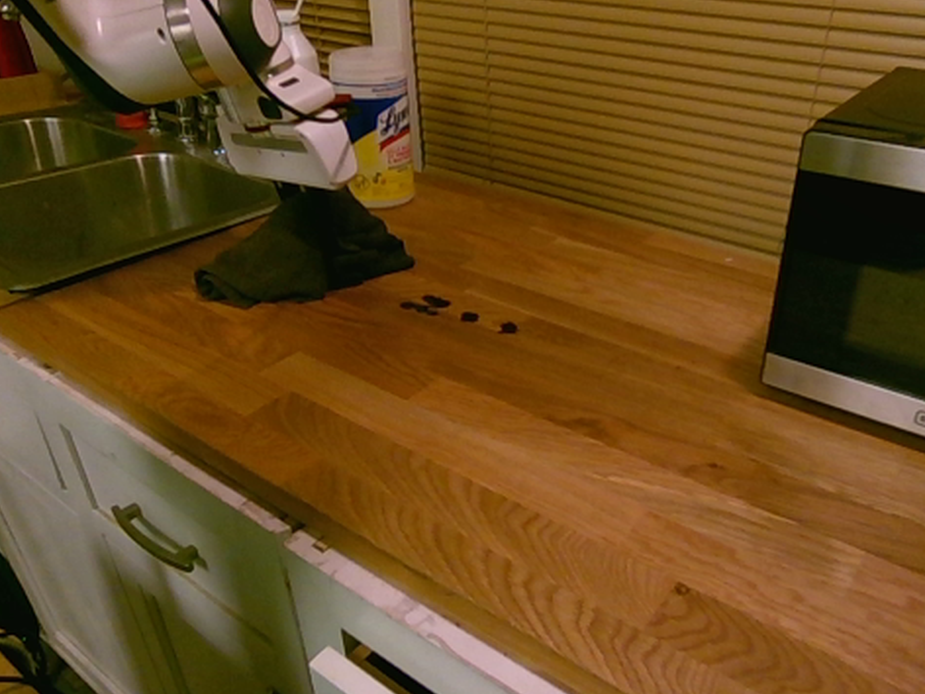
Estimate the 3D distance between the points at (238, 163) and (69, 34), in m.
0.281
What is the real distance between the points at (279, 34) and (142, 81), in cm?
13.1
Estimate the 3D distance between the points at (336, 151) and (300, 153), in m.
0.043
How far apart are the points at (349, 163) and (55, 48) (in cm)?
26.9
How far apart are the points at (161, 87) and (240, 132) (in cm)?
17.8
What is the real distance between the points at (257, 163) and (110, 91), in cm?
20.4
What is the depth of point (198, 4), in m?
0.655
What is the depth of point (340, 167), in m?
0.799
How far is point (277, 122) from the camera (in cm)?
77.4
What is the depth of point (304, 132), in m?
0.770
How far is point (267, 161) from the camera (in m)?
0.859
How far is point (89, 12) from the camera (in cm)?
65.1
